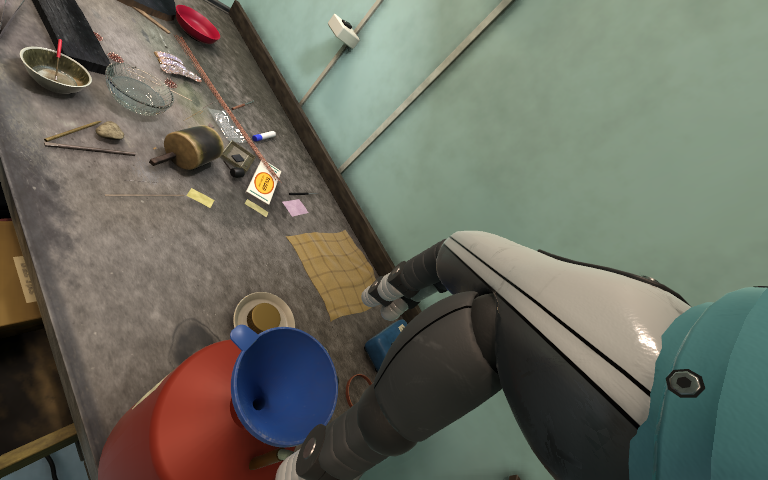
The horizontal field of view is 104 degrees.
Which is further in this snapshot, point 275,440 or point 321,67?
point 321,67

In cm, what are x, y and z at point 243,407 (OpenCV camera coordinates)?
(-9.3, 11.1, 19.8)

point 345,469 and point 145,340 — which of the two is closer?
point 345,469

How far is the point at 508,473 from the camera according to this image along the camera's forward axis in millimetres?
688

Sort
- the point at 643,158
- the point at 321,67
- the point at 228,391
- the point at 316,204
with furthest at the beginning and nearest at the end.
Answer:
the point at 321,67 > the point at 316,204 > the point at 643,158 > the point at 228,391

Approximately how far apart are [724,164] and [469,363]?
0.658 metres

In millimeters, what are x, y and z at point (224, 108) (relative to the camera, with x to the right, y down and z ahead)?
(-369, -304, 693)

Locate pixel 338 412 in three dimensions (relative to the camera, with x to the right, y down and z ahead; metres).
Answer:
(-0.073, 0.278, 0.483)

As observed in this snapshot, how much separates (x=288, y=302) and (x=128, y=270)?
8.93 inches

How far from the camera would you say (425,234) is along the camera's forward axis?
734 mm

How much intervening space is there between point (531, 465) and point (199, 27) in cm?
133.1

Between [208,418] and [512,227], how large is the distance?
0.595m

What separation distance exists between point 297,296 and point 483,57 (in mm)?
614

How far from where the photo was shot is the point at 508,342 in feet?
0.223

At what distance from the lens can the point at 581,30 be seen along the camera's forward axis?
1.773 ft

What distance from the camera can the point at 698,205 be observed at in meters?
0.486

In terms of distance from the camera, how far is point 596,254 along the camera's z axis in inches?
22.13

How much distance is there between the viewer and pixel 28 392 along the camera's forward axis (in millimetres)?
331

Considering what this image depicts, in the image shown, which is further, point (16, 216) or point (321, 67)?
point (321, 67)

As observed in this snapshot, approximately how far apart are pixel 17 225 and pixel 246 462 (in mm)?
379

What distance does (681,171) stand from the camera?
49.2cm

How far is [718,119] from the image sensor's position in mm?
465

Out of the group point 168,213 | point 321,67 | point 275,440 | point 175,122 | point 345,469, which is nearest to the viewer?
point 345,469
